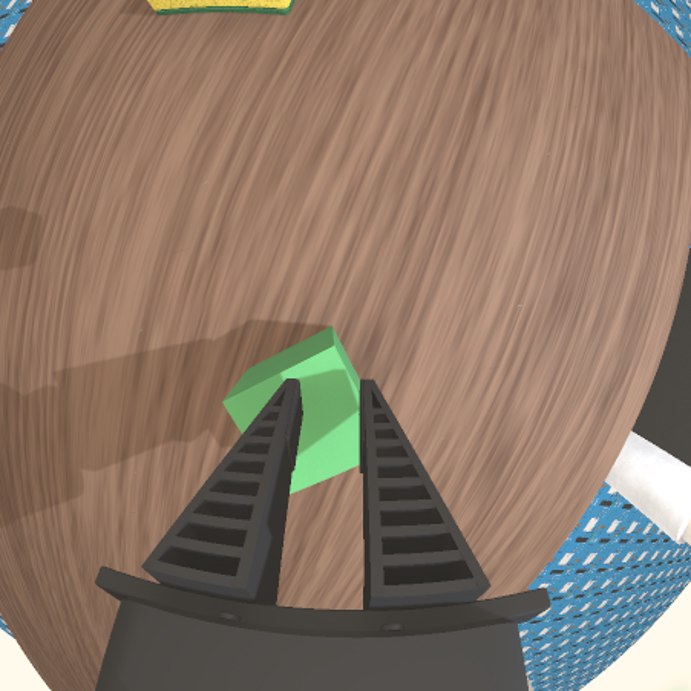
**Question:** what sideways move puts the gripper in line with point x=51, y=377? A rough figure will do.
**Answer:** Left 20 centimeters.

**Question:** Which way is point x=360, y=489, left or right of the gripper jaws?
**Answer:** Right.

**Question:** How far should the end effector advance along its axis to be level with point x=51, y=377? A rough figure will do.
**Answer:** 4 centimeters.

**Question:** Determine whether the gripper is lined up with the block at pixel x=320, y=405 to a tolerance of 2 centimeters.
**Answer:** Yes.

